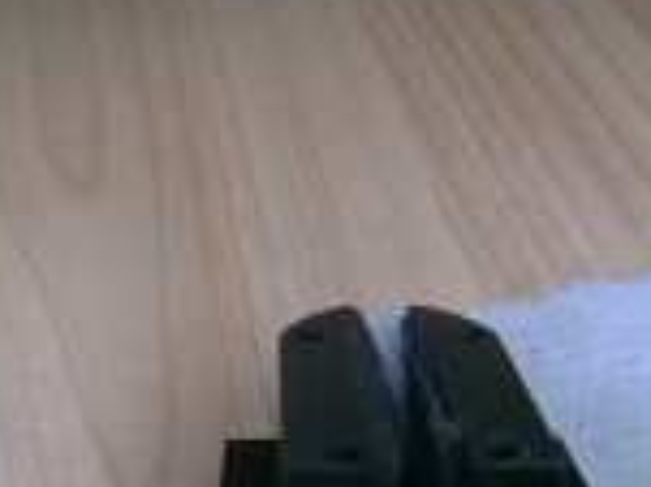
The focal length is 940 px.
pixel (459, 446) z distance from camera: 7.6 cm
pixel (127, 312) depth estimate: 11.9 cm
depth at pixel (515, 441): 7.5 cm
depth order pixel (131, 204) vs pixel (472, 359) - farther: pixel (131, 204)
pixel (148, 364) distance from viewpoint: 11.6 cm
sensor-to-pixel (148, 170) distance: 13.2 cm
